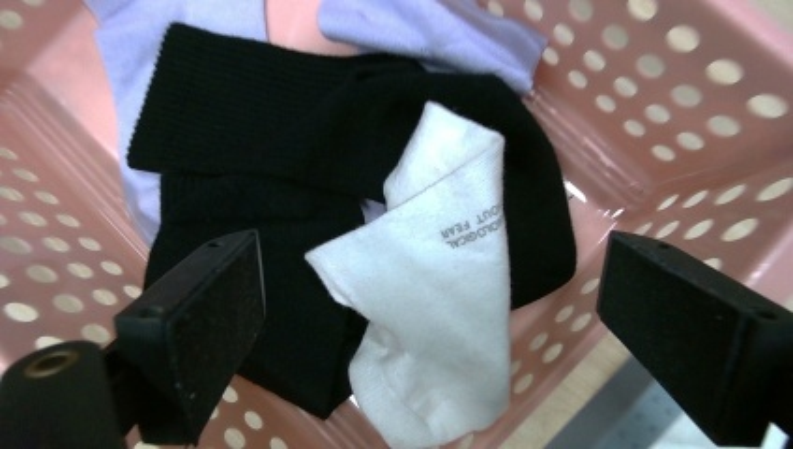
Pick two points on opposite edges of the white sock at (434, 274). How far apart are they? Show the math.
True span ≈ 6.3 cm
Endpoints: (323, 279), (510, 271)
Span in pixels = √((510 − 323)² + (279 − 271)²) = 187 px
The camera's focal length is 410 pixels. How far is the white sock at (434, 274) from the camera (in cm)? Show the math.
Distance = focal length × true span ÷ span in pixels = 410 × 6.3 ÷ 187 = 13.8 cm
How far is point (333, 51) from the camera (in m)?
0.194
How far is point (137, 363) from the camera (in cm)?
6.1
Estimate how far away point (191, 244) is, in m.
0.161
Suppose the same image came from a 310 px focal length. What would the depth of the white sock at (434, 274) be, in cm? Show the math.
Distance = focal length × true span ÷ span in pixels = 310 × 6.3 ÷ 187 = 10.4 cm
